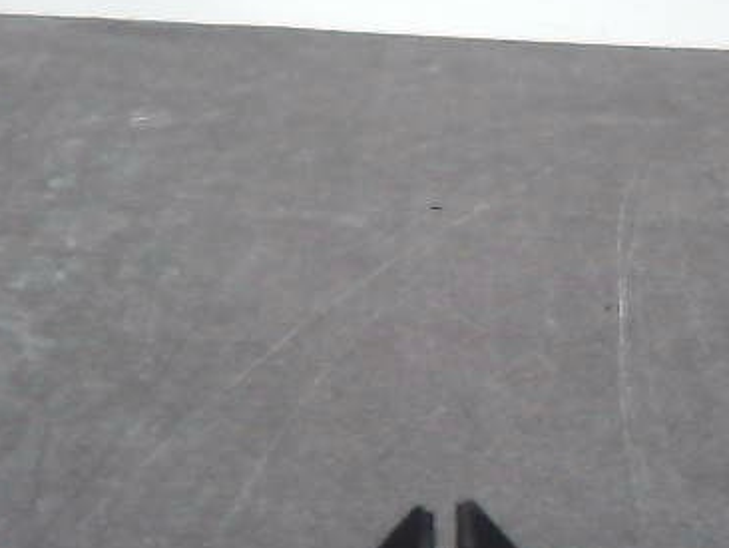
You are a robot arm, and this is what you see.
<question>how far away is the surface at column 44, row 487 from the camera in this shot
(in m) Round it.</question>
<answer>About 0.28 metres.</answer>
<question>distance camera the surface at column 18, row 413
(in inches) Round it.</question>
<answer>Depth: 12 inches.</answer>
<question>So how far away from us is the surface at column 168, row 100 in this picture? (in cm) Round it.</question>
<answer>Estimated at 57 centimetres.</answer>
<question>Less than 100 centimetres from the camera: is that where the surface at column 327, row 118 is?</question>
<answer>yep</answer>
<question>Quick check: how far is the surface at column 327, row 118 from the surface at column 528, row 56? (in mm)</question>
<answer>200 millimetres or so.</answer>
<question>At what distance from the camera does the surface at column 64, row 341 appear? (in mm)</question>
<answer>349 millimetres.</answer>
